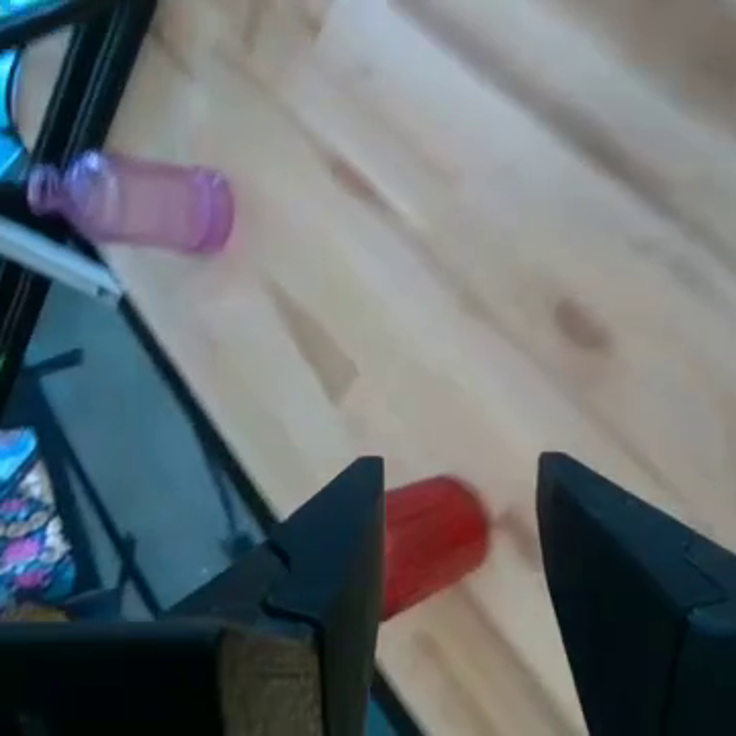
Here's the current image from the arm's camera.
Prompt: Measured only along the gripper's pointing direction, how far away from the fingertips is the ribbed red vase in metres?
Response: ~0.195 metres

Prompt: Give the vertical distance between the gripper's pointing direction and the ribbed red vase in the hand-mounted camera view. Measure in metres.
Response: down by 0.145 metres

